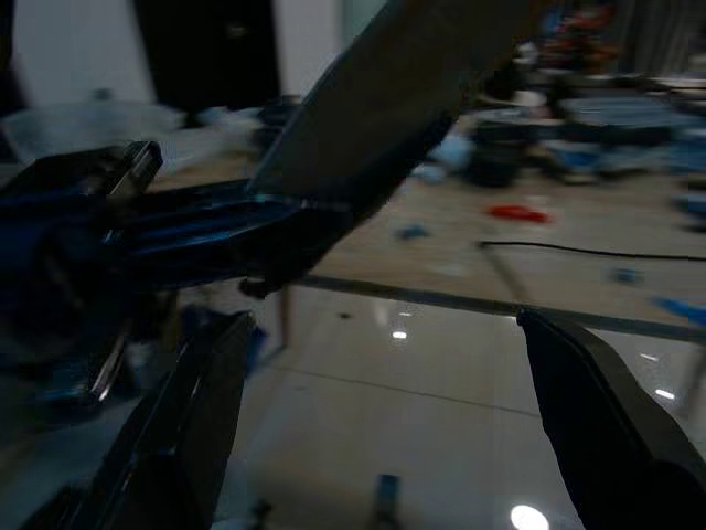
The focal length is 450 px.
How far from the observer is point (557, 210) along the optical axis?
50.4 cm

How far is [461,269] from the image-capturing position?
39.9 cm

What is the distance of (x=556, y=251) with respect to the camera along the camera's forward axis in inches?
16.49

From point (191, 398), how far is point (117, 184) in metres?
0.092

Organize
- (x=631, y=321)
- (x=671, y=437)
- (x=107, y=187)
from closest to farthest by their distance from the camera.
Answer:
(x=671, y=437) < (x=107, y=187) < (x=631, y=321)

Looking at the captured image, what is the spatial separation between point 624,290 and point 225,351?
362 mm

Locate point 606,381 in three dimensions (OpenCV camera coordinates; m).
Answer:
(0.043, 0.021, 0.074)

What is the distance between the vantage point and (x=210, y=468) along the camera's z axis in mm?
76

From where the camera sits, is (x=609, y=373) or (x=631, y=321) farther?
(x=631, y=321)

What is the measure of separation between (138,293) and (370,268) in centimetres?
28.0

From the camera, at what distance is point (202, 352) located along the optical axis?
0.083 metres

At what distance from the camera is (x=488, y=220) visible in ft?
1.602

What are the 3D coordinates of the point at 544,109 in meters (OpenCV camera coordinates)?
(0.367, -0.280, 0.843)

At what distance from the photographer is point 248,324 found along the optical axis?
0.341 feet

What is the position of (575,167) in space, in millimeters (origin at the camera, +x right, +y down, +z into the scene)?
(303, -122, 599)

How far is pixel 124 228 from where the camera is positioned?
0.455ft

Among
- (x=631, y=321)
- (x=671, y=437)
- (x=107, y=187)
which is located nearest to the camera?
(x=671, y=437)

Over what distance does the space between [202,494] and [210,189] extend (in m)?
0.100

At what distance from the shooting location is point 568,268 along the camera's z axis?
1.278 feet

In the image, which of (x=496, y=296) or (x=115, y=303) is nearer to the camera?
(x=115, y=303)

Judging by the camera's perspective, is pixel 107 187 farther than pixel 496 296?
No

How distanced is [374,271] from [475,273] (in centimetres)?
9.0

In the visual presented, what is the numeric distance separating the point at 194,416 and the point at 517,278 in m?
0.351
